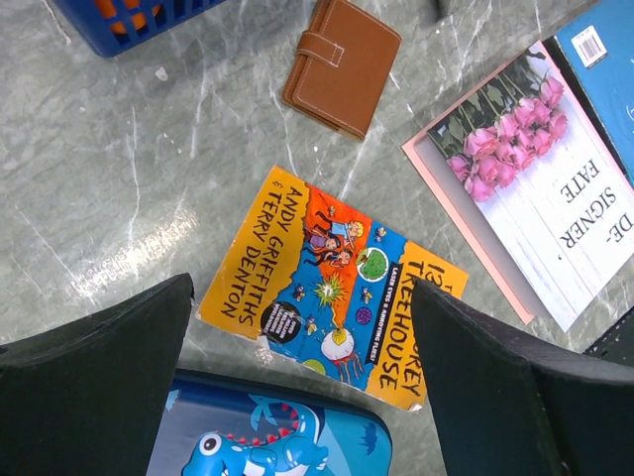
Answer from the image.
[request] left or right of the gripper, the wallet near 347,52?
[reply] right
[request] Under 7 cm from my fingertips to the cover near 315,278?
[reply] Nope
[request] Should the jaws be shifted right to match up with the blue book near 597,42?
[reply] Yep
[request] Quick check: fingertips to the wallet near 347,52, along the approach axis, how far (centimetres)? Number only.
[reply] 24.8
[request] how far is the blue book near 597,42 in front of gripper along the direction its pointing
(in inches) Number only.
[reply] 12.8
